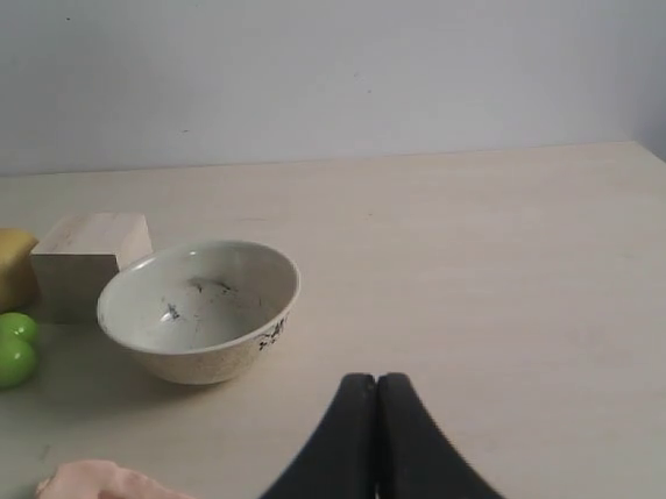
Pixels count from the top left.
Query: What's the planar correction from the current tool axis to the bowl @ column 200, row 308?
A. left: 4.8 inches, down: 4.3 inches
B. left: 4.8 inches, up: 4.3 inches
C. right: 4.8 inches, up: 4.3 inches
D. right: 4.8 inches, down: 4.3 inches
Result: A
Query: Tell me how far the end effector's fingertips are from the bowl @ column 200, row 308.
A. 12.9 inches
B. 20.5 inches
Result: A
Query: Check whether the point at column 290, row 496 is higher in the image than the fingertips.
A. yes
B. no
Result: B
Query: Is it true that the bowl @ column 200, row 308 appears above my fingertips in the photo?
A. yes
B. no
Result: A
